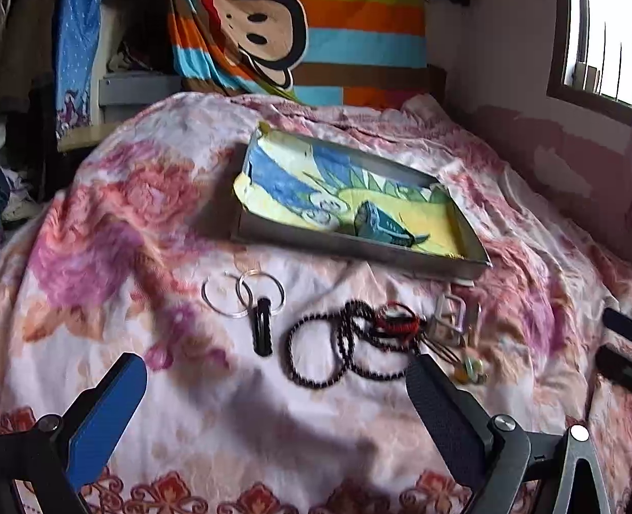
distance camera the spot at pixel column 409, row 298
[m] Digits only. 0.337
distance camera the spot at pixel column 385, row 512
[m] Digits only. 0.119
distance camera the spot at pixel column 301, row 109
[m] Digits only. 1.278
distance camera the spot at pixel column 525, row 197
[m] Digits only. 0.949
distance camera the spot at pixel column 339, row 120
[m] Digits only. 1.332
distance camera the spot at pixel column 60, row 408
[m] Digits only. 0.126
